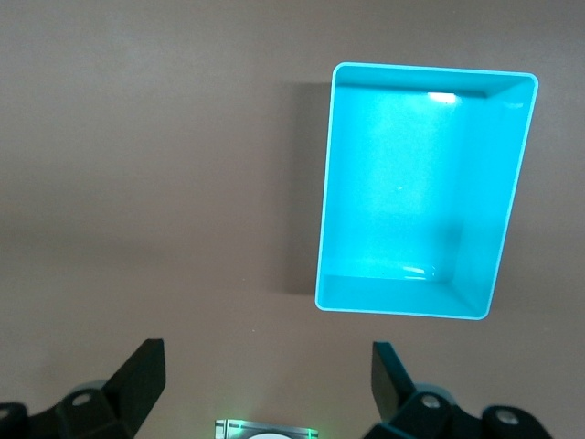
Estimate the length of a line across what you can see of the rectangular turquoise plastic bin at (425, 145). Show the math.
Actual size ≈ 25.0 cm
Opposite edges: (325, 184), (513, 198)
Size in pixels = √((513 - 325)² + (198 - 184)²) = 189 px
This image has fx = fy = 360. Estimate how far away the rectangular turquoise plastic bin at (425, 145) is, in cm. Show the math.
Depth = focal length · actual size / size in pixels = 360 · 25.0 / 189 = 47.6 cm
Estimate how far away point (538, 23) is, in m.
0.481
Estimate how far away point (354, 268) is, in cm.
57.8
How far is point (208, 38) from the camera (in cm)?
50.0
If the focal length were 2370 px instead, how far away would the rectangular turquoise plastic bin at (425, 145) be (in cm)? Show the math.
Depth = focal length · actual size / size in pixels = 2370 · 25.0 / 189 = 313.5 cm
